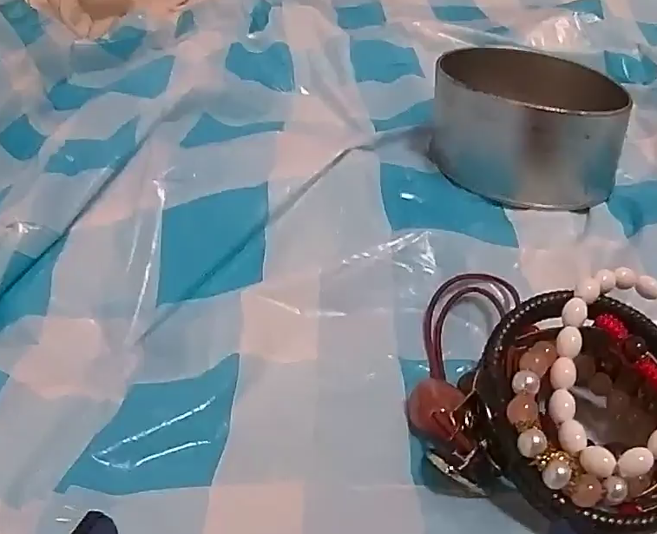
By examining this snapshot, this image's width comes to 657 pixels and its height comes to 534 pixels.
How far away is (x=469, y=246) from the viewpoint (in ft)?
0.696

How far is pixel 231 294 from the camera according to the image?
214mm

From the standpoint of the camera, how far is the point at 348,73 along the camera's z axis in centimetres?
37.8

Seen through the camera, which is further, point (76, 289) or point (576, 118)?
point (76, 289)

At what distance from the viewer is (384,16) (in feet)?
1.767

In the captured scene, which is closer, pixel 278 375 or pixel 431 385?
pixel 431 385

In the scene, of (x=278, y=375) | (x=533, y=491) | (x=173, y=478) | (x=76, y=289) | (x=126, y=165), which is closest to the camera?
(x=533, y=491)

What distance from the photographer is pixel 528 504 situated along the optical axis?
12.7 centimetres

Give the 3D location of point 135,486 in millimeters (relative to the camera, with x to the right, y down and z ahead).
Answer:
(-57, 62, 139)

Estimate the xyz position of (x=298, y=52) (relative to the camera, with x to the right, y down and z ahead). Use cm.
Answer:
(-2.3, -17.0, 39.7)

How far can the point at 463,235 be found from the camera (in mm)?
215

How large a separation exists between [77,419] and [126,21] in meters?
0.528

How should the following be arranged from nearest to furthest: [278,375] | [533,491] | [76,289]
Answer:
[533,491] → [278,375] → [76,289]

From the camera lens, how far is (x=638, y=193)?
0.242 meters

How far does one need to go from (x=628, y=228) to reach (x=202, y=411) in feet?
0.644

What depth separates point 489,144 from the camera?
225 mm

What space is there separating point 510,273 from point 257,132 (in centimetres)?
17.8

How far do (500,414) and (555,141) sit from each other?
0.131m

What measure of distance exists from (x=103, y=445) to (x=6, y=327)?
111 mm

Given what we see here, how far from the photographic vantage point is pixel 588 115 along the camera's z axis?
20.2 centimetres

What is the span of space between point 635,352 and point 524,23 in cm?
39.9

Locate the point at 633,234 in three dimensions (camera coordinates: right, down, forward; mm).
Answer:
(135, -20, 212)

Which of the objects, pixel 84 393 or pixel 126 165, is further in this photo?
pixel 126 165
